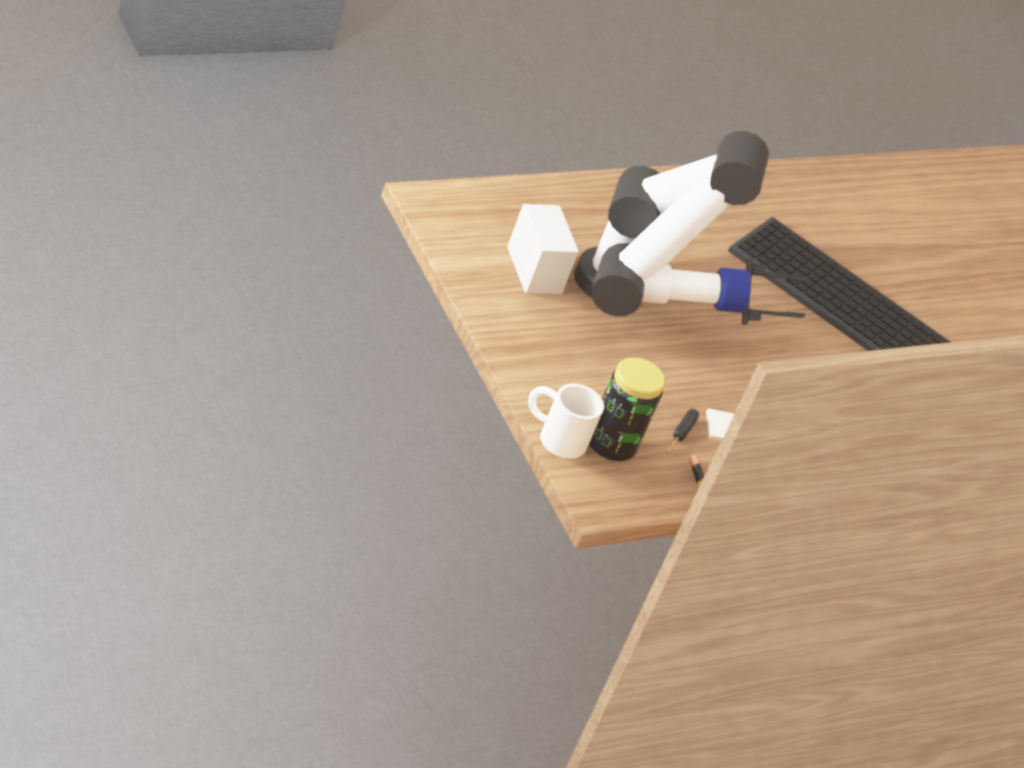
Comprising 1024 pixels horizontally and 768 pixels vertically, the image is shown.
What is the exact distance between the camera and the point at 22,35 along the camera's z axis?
5.327 metres

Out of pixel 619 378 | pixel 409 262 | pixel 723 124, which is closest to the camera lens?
pixel 619 378

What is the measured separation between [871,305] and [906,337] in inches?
3.12

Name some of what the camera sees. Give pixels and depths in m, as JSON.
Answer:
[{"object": "battery", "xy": [696, 469], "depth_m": 3.786}, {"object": "box", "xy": [542, 249], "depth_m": 3.927}]

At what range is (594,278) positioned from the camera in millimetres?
3999

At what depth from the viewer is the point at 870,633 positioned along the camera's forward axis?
12.316 feet

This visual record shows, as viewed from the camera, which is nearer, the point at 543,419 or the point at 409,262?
the point at 543,419

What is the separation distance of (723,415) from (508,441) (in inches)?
40.23

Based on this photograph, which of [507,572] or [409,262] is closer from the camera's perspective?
[507,572]

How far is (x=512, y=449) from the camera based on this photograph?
485.4 cm

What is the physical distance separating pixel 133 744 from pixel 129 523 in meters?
0.470

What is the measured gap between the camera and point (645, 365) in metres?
3.715

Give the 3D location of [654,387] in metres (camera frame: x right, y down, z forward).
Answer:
(0.199, 0.005, 3.686)

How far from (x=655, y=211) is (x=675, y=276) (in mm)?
105

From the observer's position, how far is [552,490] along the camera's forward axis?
12.146 ft

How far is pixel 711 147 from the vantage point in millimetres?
5727

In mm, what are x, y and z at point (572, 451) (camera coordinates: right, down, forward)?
(86, 96, 3736)

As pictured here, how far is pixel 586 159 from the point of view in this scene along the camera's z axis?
18.261ft
